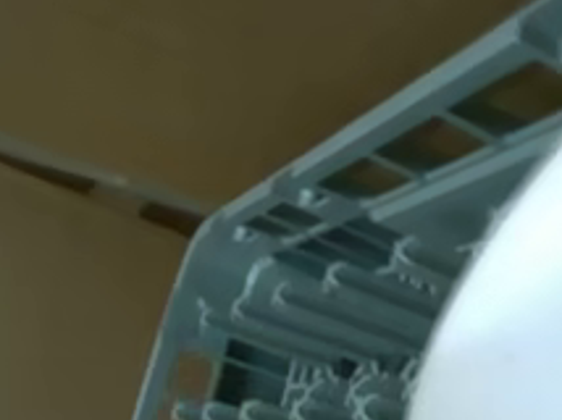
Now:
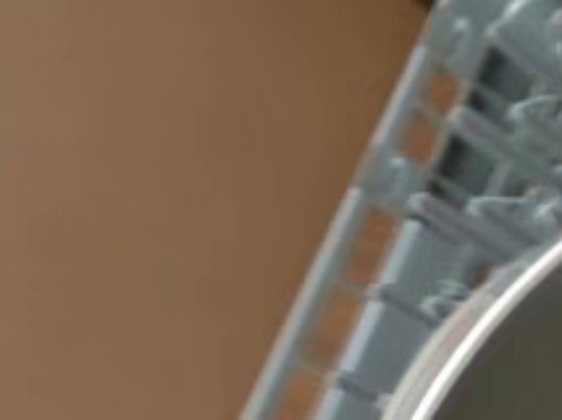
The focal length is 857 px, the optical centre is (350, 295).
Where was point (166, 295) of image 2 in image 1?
out of view
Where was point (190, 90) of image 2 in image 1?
out of view
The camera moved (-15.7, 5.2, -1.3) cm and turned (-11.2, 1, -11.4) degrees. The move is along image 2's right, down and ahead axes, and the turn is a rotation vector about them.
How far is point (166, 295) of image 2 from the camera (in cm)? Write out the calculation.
Match in image 1: out of view, so can't triangulate
Depth by eye: about 66.1 cm
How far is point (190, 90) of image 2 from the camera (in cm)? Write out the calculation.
Match in image 1: out of view, so can't triangulate
Depth by eye: about 65.8 cm
